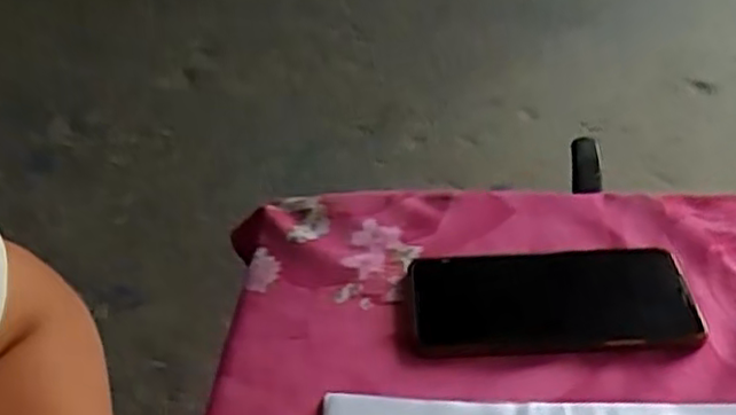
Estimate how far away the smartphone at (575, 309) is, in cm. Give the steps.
Edges: (409, 307), (690, 292)
Real size across the view ≈ 16.2 cm
Size in pixels = √((690 - 409)² + (307 - 292)²) = 281 px
Focal length ≈ 770 px
Distance from the camera = focal length × real size / size in pixels = 770 × 16.2 / 281 = 44.4 cm
